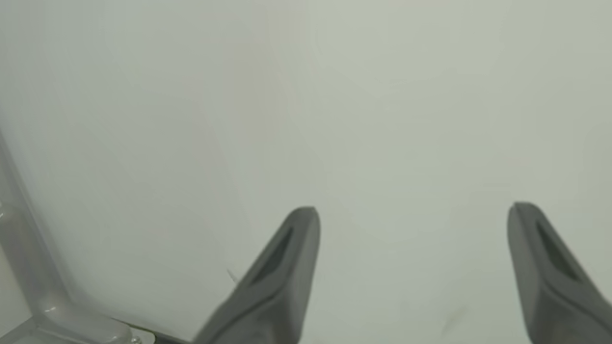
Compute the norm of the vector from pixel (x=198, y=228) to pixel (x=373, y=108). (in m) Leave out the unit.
0.285

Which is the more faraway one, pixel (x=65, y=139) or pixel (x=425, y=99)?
pixel (x=65, y=139)

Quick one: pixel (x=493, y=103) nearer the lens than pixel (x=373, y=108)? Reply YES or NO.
YES

